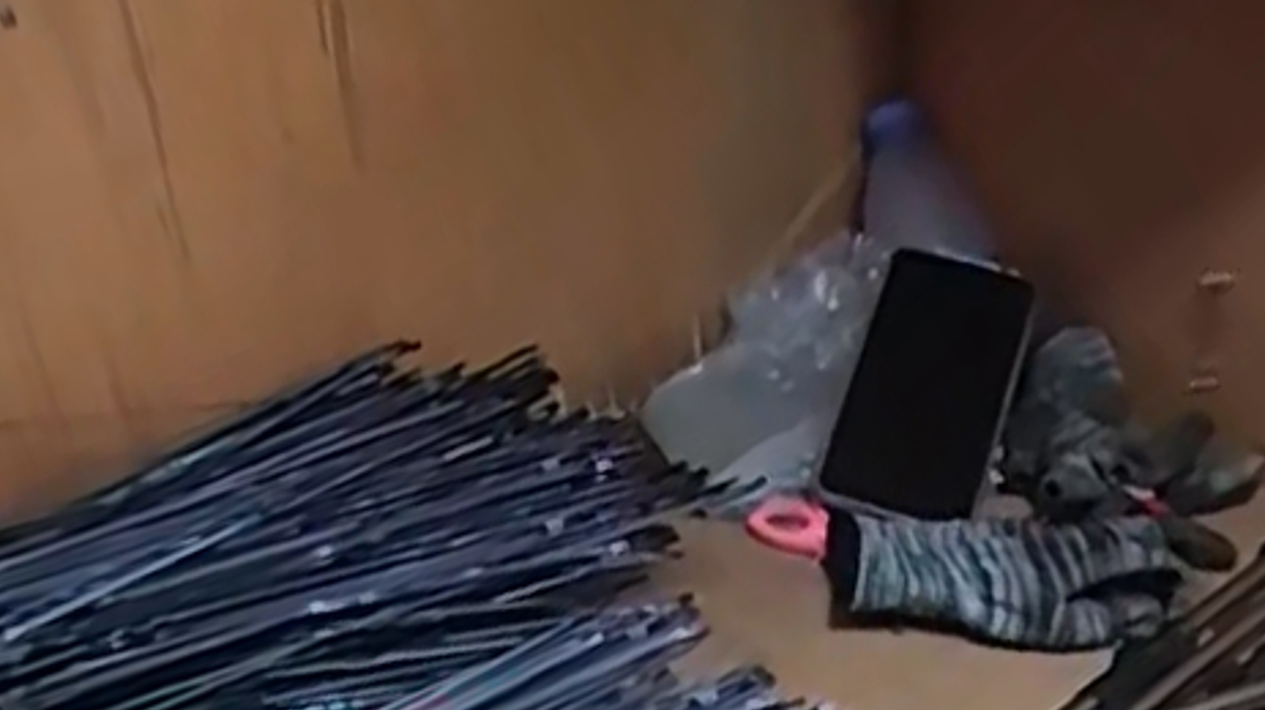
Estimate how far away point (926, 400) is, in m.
0.728
